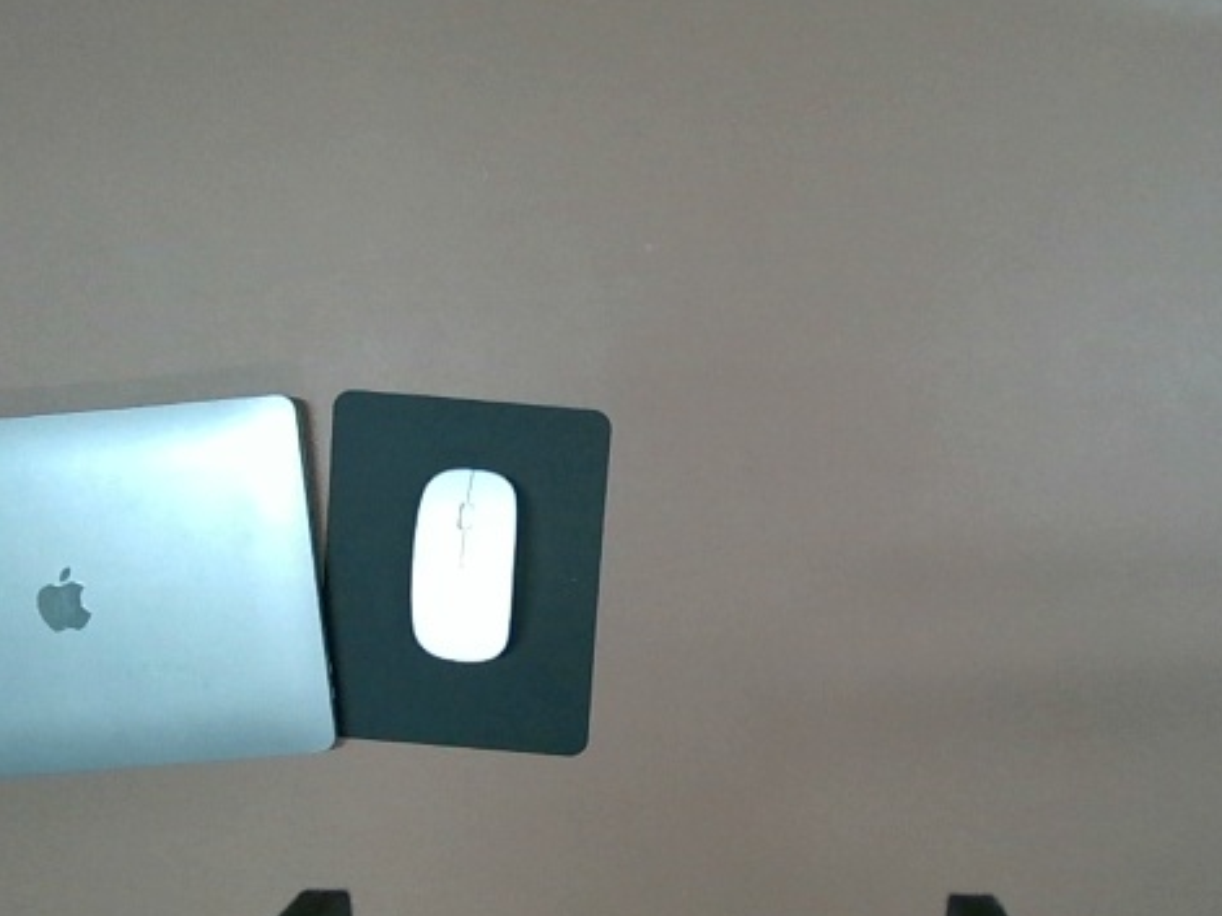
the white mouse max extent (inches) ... 4.4
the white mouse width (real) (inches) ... 2.3
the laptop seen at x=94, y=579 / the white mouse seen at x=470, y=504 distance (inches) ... 8.9
